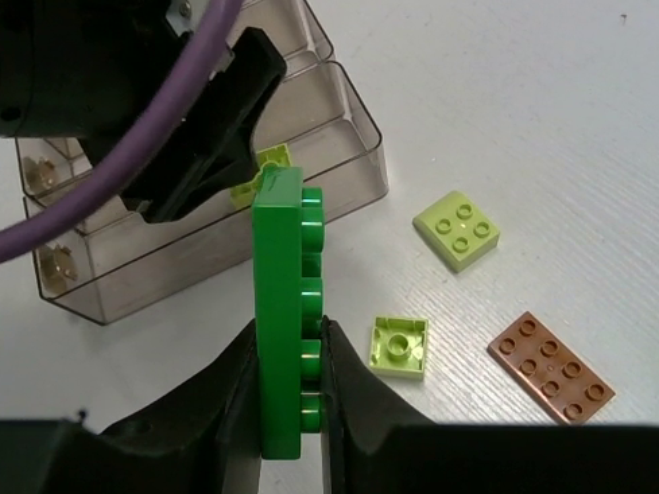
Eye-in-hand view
real distance the green lego near [456, 229] to the orange-brown lego near [569, 391] = 11cm
the orange-brown lego near [569, 391] measured width = 3cm
